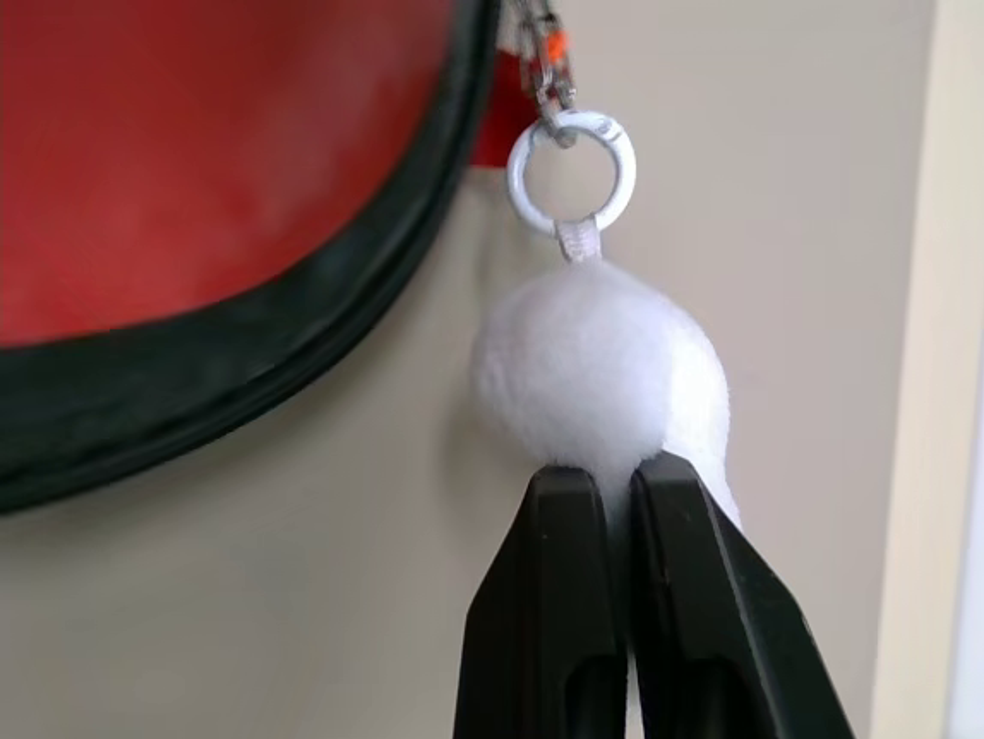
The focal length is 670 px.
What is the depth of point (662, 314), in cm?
9.9
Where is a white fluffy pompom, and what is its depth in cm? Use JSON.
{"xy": [595, 372], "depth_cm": 8.9}
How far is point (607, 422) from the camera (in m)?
0.086
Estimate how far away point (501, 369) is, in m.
0.096
